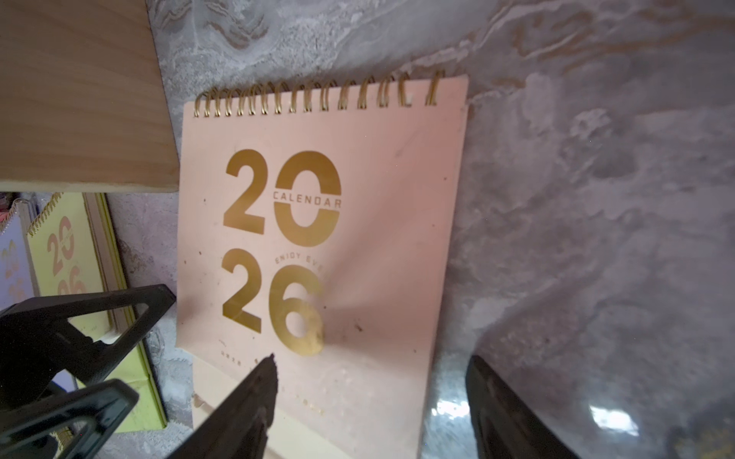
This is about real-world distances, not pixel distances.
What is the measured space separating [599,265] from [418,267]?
0.180 ft

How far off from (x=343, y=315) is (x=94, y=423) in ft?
0.373

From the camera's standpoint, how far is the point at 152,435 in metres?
0.218

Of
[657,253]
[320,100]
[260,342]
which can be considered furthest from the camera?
[260,342]

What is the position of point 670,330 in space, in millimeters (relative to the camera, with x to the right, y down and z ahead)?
(86, 28, 73)

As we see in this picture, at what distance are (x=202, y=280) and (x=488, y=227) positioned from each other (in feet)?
0.472

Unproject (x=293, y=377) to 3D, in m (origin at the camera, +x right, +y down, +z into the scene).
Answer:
(-0.033, 0.064, 0.115)

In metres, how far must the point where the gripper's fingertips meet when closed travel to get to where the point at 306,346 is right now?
0.031

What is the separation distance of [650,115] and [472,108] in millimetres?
47

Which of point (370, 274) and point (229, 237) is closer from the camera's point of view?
point (370, 274)

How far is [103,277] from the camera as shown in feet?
0.667

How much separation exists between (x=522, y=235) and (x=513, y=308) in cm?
2.4

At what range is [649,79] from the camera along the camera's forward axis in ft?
0.234

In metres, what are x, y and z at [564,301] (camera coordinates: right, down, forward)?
(0.064, 0.023, 0.084)

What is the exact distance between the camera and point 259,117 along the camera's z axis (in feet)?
0.388

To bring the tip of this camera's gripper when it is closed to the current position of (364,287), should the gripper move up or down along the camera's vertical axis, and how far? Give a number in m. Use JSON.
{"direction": "up", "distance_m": 0.029}

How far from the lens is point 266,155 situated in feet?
0.382

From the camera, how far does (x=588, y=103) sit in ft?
0.254

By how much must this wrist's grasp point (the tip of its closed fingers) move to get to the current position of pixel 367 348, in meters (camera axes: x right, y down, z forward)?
(-0.001, -0.008, 0.002)

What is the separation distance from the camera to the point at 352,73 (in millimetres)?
111

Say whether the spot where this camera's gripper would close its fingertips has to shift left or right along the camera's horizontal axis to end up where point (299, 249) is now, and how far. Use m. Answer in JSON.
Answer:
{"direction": "left", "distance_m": 0.029}

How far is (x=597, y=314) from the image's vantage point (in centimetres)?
8.0

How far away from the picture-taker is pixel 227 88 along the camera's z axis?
0.465 ft

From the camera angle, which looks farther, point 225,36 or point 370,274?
point 225,36

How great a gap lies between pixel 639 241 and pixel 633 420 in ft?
0.169

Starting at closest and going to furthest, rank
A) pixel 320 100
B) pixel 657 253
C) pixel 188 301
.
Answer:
pixel 657 253
pixel 320 100
pixel 188 301

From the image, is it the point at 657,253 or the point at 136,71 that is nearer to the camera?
the point at 657,253
